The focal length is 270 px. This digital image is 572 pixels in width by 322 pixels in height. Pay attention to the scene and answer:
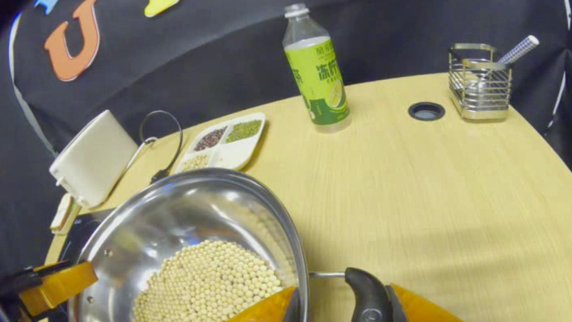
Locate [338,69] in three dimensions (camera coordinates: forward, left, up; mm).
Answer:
(329, -65, 142)

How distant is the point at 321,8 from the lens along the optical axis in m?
0.49

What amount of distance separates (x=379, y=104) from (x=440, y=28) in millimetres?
326

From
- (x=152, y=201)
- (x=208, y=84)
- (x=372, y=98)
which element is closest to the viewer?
(x=152, y=201)

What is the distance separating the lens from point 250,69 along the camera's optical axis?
2.011 feet

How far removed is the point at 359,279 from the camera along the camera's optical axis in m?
0.12

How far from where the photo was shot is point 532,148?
20.5 centimetres

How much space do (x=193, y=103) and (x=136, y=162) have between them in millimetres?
238

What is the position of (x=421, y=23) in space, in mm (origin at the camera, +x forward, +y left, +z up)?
(460, -281, 375)

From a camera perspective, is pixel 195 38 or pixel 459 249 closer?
pixel 459 249

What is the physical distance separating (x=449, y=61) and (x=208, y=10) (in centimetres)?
55.3

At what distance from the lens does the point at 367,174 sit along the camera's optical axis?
28.2 cm

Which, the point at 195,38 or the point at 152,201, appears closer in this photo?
the point at 152,201

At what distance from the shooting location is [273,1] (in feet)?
1.62

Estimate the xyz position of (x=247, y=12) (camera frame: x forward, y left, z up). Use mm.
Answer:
(519, 112, 398)

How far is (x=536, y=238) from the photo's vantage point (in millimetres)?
134

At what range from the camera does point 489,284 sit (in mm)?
130

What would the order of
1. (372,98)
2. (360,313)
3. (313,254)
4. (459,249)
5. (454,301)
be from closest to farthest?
(360,313) < (454,301) < (459,249) < (313,254) < (372,98)

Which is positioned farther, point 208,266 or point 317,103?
point 317,103

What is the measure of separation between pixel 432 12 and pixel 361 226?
0.56m

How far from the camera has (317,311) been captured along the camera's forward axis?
177 mm

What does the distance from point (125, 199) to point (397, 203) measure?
0.51m

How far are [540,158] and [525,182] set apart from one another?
0.06 meters
